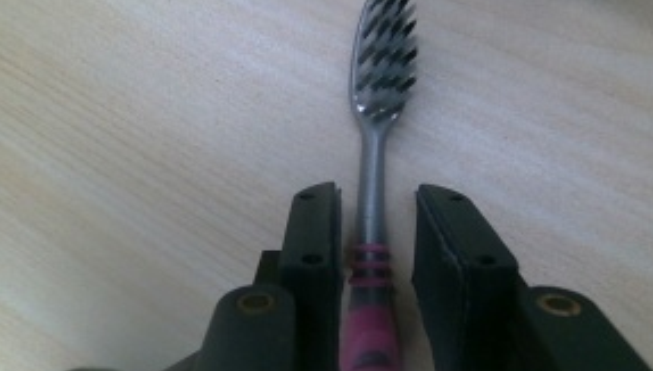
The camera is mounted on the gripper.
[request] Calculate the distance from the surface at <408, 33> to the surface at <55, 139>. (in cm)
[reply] 9.2 centimetres
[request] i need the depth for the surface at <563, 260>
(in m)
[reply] 0.110 metres
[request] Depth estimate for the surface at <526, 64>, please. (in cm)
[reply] 11.4 centimetres
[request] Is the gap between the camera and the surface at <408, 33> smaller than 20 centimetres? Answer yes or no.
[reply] yes
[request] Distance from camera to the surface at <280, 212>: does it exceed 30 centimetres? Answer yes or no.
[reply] no
